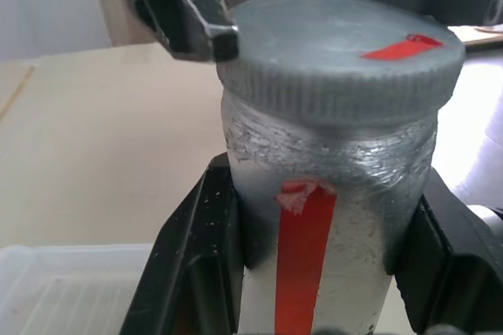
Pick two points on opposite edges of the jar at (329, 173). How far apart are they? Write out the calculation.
True size ~ 3.9 cm
Edge pixels: (227, 142), (418, 201)
Apparent size = sqrt((418 - 227)**2 + (201 - 142)**2) = 200 px
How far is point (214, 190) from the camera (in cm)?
7.1
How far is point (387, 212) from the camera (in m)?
0.062
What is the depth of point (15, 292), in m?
0.222
